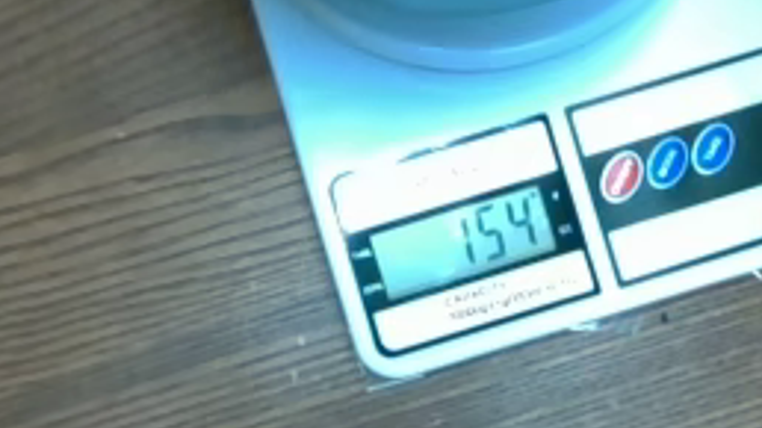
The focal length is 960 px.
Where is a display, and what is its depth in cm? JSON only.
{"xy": [485, 234], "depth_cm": 28.4}
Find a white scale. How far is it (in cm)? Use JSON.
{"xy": [568, 163], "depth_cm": 28.5}
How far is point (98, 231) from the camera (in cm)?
30.2
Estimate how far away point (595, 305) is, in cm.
28.3
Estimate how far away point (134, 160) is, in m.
0.305
